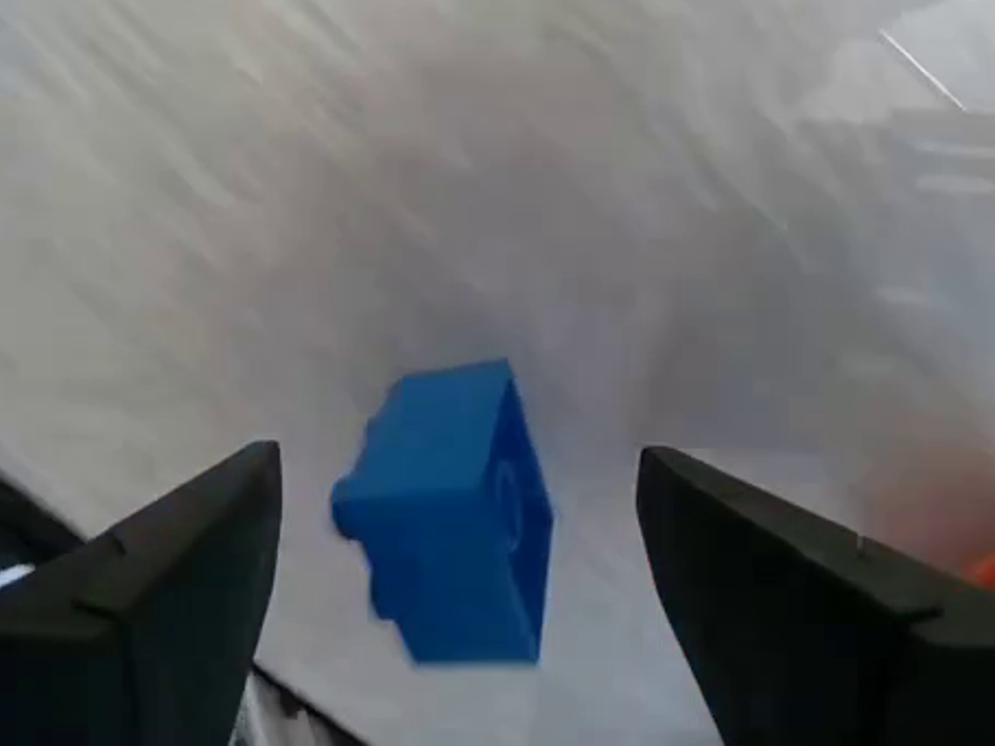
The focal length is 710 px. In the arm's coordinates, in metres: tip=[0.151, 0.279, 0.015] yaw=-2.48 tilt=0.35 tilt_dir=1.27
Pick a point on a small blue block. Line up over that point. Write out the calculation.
Small blue block: at (438, 502)
Where the gripper would land: (469, 470)
Gap right in the image: about -0.001 m
Gap up in the image: about 0.011 m (measured parallel to the ground, though from here the point appears below the landing spot)
Image right, in the arm's axes = (cos(yaw), sin(yaw)) = (cos(-2.48), sin(-2.48)) = (-0.789, -0.614)
Image up, in the arm's axes = (-sin(yaw), cos(yaw)) = (0.614, -0.789)
Move = gap right * image right + gap up * image up = -0.001 * (-0.789, -0.614) + 0.011 * (0.614, -0.789) = (0.008, -0.008) m
Goal = tip + move = (0.151, 0.279) + (0.008, -0.008) = (0.159, 0.271) m
Distance to move = sqrt(0.008^2 + (-0.008)^2) = 0.011 m
Lined up already (within 0.02 m)? 0.011 < 0.02, so yes
